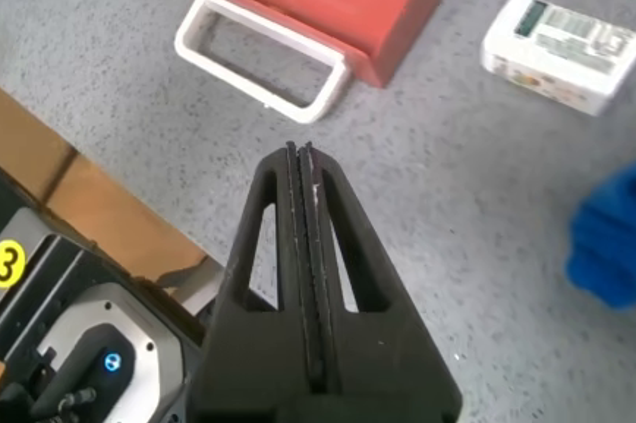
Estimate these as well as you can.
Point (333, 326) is 274mm above the work surface.
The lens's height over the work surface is 351mm.
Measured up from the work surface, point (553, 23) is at 42mm.
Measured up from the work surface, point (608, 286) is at 41mm.
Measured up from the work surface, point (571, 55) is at 43mm.
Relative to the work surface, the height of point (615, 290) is 42mm.
